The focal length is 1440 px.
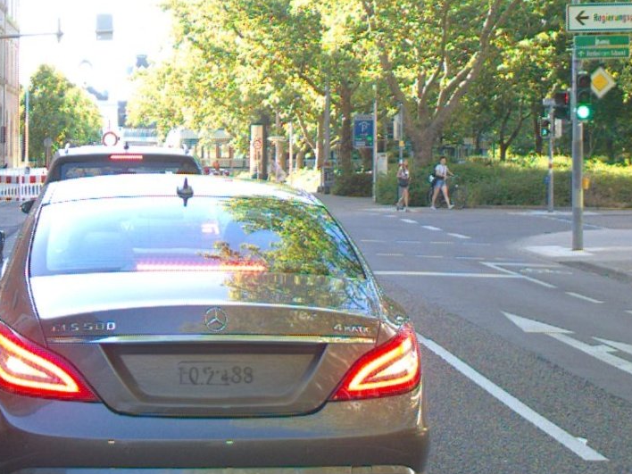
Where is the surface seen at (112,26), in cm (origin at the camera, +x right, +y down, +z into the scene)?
(-673, -668, 4726)

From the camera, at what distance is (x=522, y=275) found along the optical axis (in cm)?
2125

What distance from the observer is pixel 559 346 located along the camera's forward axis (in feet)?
41.8

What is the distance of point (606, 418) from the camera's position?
9.21 metres

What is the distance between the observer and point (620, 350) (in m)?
12.6

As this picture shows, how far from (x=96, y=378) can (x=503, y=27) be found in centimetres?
5640

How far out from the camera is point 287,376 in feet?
17.0

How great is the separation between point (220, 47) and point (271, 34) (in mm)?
2694

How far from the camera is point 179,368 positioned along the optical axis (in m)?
5.16

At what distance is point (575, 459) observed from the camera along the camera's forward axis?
7.78m

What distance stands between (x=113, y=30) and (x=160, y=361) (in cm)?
4310

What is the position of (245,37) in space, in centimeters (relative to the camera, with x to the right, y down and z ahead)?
(-335, -902, 6817)

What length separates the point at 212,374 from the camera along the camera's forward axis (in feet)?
16.8

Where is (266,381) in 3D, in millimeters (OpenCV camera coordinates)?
(-176, 484, 5120)

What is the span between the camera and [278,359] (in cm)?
518
